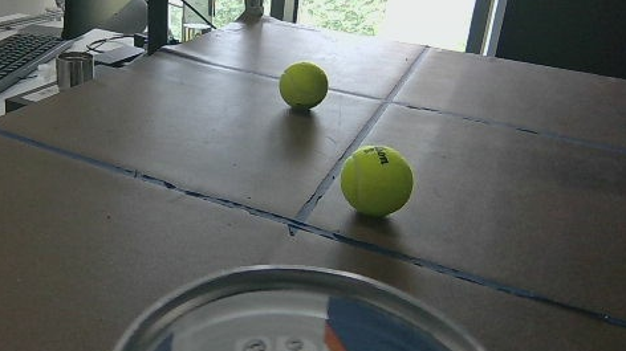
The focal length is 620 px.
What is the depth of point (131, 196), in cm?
59.7
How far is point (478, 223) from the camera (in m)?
0.596
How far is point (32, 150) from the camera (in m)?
0.680
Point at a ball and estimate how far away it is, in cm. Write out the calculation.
Position in the image: (375, 174)
Endpoints: (341, 181), (413, 181)
Size in the image = 413 - 341 = 72 px
Actual size ≈ 6.5 cm
Depth = focal length × actual size / size in the image = 620 × 6.5 / 72 = 56.0 cm
